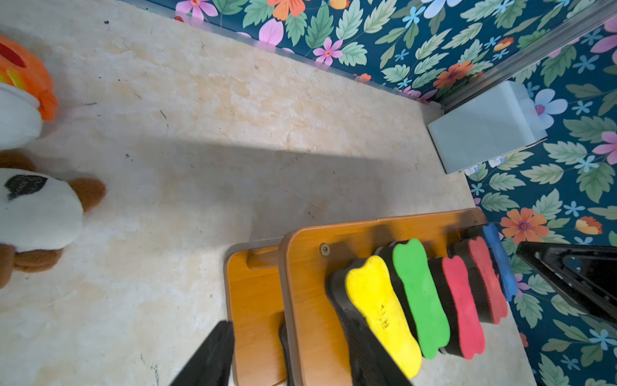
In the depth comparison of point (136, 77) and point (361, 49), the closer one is point (136, 77).
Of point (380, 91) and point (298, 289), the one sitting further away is point (380, 91).
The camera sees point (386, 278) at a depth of 0.150 m.
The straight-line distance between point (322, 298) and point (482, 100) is 0.601 m.
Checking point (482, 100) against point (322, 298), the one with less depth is point (322, 298).
